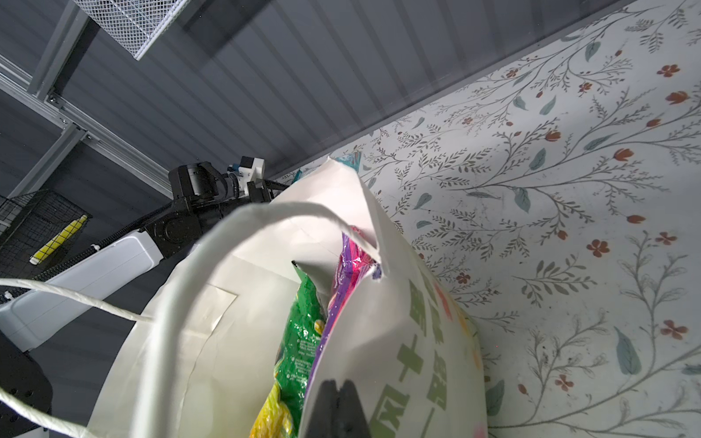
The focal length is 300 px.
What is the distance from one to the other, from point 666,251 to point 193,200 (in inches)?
23.12

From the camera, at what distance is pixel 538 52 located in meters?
0.465

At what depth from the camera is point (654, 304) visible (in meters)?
0.255

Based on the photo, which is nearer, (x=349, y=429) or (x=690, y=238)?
(x=349, y=429)

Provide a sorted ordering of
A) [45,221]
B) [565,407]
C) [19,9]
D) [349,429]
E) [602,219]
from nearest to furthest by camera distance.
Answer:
1. [349,429]
2. [565,407]
3. [602,219]
4. [19,9]
5. [45,221]

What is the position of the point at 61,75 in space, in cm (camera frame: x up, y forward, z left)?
(29.8, 63.6, 64.1)

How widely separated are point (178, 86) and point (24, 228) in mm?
429

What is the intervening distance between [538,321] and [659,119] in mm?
236

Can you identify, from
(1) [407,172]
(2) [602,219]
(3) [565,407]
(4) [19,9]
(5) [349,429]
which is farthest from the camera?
(4) [19,9]

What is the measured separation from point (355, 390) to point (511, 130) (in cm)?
43.3

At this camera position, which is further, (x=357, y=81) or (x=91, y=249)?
(x=357, y=81)

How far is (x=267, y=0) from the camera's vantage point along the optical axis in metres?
0.491

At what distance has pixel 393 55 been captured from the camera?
1.785 feet

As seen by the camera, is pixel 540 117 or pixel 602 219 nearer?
pixel 602 219

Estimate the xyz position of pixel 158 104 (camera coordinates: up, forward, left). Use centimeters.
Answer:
(24.9, 67.9, 44.9)

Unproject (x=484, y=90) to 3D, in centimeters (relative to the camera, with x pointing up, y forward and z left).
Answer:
(19.3, 49.2, -21.3)

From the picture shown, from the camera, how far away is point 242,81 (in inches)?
24.14

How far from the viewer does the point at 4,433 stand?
0.944 ft

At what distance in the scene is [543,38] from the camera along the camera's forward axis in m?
0.501

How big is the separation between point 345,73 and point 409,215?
304 mm

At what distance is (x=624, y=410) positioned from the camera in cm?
23.3

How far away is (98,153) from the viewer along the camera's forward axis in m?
0.751

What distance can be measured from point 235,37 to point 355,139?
28.6cm
